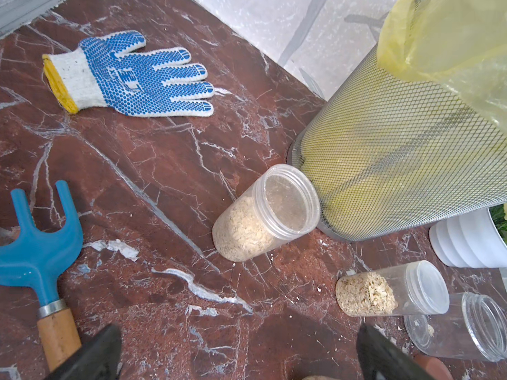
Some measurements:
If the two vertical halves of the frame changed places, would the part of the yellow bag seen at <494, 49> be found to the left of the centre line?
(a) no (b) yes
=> b
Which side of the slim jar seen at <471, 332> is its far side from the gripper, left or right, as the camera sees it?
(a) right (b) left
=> a
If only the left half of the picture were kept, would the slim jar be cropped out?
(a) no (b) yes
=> b
